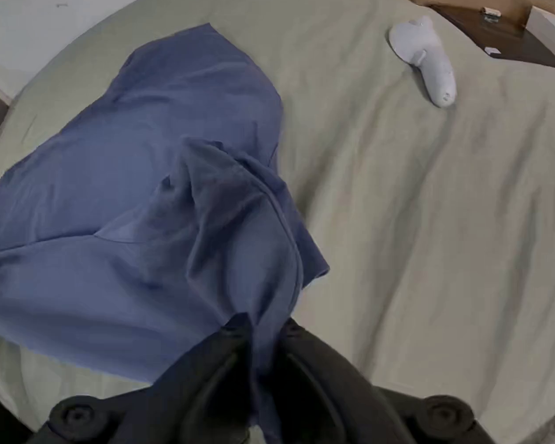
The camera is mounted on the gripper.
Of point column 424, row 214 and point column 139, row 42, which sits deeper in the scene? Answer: Point column 139, row 42, by depth.
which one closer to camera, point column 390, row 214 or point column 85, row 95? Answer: Point column 390, row 214.
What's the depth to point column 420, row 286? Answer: Close to 16.1 cm.
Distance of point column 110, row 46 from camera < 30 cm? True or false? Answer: False.
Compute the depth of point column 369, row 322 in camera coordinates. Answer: It's about 16.1 cm away.
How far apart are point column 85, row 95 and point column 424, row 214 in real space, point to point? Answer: 55.5 cm or so.
